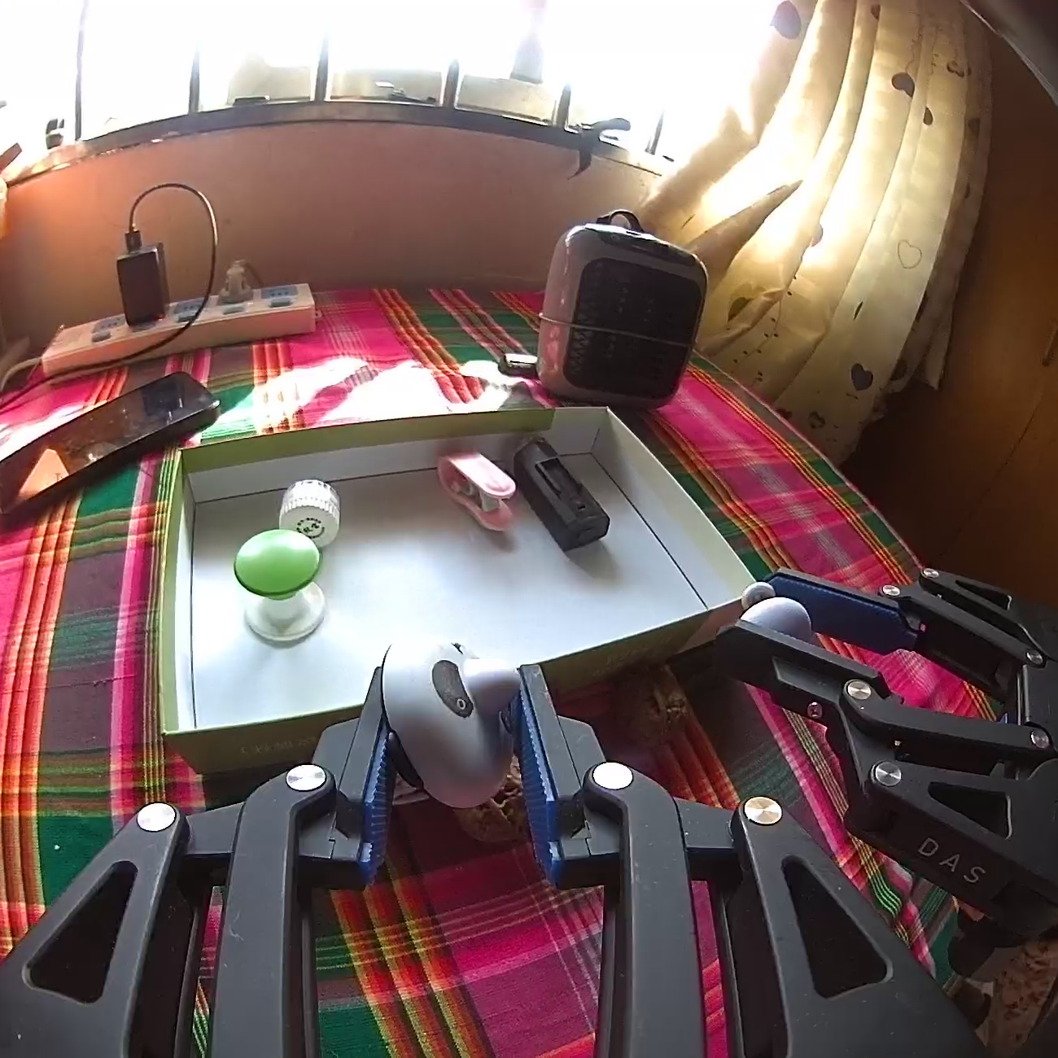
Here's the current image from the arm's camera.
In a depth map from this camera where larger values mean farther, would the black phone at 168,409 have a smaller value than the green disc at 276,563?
no
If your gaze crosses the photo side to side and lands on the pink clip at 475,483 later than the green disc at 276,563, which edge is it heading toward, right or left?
right
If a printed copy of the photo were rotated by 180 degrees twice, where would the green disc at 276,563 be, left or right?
left
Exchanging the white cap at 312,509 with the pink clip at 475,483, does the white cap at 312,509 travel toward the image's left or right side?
right
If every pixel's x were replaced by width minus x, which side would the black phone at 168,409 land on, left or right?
right
